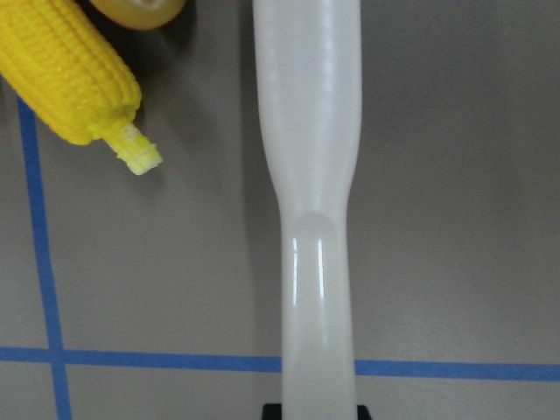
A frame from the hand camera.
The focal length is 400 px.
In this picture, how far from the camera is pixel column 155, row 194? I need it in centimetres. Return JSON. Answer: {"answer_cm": 23.9}
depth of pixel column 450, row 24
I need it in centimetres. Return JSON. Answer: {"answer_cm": 20.7}
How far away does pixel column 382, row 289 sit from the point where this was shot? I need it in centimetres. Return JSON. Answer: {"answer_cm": 23.4}
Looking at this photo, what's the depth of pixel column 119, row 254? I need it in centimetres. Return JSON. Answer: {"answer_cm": 24.8}
